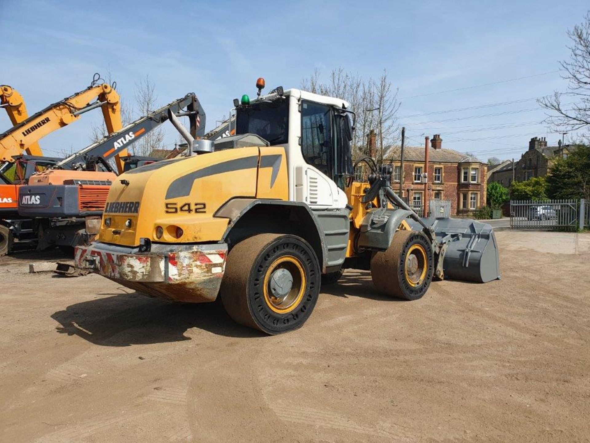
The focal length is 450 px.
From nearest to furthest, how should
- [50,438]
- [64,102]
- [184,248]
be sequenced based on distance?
1. [50,438]
2. [184,248]
3. [64,102]

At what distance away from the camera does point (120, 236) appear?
468 cm

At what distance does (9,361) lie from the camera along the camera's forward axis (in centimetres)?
438

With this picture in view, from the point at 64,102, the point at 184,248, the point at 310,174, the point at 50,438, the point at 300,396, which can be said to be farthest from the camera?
the point at 64,102

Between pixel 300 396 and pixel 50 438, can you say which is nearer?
pixel 50 438

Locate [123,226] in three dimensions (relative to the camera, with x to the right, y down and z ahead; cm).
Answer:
(-179, 5, 467)

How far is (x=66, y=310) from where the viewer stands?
6344mm

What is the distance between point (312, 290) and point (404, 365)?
150cm

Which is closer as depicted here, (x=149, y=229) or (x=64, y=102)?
(x=149, y=229)

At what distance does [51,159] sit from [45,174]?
2.17m

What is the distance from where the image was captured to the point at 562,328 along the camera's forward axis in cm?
534

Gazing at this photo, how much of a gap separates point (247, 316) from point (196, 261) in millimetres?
851

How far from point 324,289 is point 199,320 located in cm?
253

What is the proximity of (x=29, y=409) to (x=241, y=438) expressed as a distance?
1705 mm

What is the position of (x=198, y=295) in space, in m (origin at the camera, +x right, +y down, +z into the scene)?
(-0.96, 0.73, 4.41)

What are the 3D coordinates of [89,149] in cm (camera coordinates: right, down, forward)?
(-611, -214, 1323)

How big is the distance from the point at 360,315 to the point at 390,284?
0.95m

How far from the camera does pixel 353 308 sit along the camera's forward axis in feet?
20.4

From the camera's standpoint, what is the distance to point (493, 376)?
3.90 meters

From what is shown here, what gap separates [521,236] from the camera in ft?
58.7

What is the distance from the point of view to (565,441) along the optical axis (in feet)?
9.45

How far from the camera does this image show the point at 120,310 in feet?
20.3

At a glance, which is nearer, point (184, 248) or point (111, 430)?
point (111, 430)
